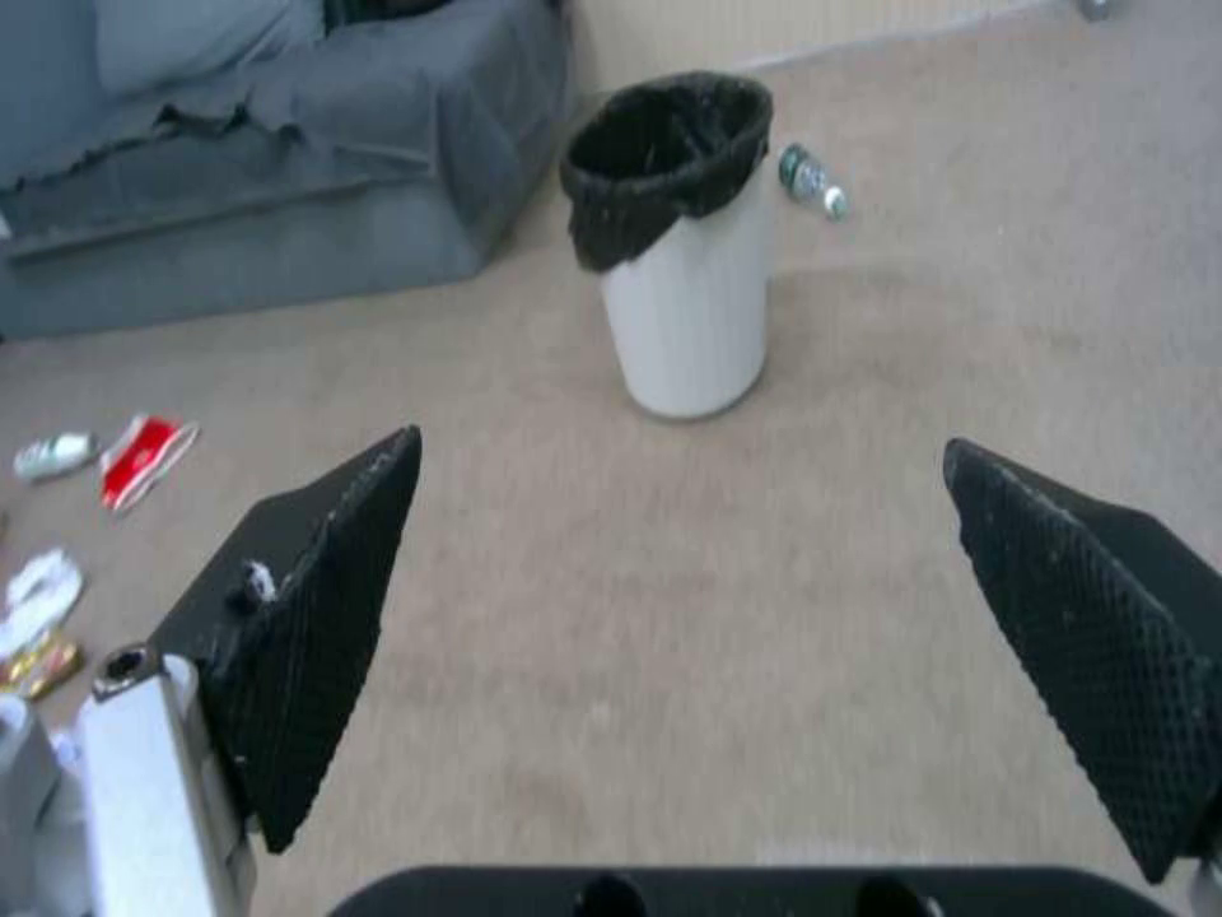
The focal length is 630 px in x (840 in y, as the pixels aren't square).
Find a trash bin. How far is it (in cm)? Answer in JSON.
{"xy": [663, 182], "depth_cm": 64.2}
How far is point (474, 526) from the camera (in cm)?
80.0
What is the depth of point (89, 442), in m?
1.158
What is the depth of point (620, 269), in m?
0.734
